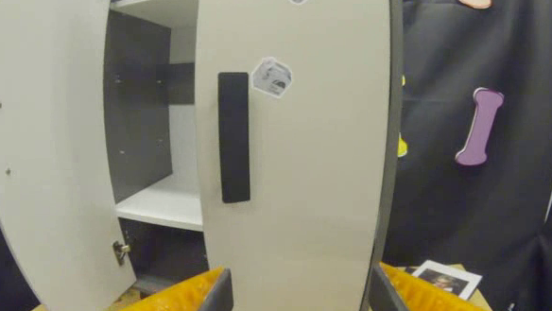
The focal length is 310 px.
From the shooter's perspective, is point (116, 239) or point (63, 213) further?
point (116, 239)

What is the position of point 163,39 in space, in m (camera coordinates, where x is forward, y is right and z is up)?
(0.589, -0.250, 0.289)

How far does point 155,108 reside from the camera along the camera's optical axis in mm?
603

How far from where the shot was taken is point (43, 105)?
32.0 cm

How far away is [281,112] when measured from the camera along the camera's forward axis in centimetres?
29.5

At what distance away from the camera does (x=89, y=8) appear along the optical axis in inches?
14.17

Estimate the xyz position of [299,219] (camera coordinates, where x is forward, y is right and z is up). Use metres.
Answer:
(0.332, 0.026, -0.082)

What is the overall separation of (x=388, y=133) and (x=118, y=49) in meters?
0.473

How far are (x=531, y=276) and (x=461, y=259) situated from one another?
365mm

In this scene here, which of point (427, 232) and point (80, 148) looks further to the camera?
point (427, 232)

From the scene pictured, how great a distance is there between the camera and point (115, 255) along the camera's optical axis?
0.488m

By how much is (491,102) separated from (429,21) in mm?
327

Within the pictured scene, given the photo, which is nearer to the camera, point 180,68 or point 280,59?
point 280,59

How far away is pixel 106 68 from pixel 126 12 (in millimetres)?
128

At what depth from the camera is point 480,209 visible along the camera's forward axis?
0.799 m

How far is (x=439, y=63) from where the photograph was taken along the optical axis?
28.67 inches

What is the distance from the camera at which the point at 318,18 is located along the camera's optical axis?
27.9 cm

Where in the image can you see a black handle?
(232,136)
